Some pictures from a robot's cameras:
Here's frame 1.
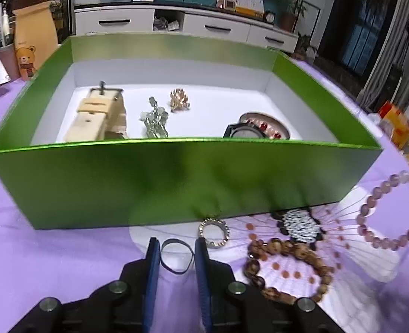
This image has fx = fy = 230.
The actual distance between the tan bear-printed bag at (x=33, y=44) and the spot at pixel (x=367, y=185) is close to 492 mm.
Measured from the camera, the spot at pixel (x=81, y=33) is 1329 mm away.
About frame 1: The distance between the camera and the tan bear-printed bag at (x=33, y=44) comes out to 224 mm.
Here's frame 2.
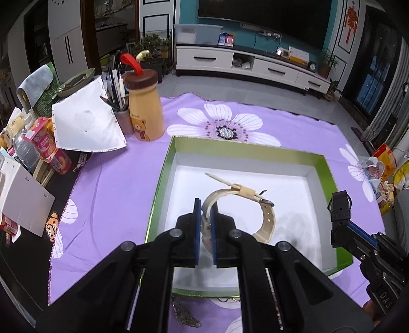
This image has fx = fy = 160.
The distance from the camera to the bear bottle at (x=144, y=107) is 265 mm.
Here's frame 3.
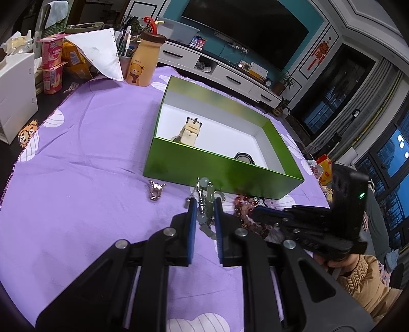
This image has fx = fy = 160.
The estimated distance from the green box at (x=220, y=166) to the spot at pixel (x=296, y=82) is 2891 mm.
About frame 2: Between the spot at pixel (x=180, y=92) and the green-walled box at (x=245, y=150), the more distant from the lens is the spot at pixel (x=180, y=92).
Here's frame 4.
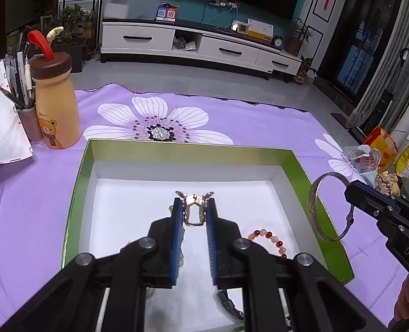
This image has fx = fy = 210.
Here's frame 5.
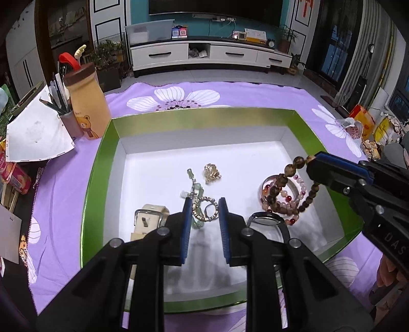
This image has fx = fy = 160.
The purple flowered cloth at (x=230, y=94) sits 372 mm from the camera.
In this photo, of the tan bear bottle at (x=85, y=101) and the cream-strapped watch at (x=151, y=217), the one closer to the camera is the cream-strapped watch.
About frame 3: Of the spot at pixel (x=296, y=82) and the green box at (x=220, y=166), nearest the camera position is the green box at (x=220, y=166).
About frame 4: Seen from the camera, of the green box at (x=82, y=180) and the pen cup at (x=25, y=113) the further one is the pen cup.
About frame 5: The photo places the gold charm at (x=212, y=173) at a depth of 204 mm.
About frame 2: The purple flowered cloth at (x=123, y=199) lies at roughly 234 mm from the camera.
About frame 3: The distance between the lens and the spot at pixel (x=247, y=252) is 62 mm.
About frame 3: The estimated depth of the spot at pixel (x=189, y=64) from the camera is 1580 mm.
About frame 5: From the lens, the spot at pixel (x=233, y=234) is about 80 mm away.
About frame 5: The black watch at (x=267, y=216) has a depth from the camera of 151 mm.
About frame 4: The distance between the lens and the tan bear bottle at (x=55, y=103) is 219 mm.
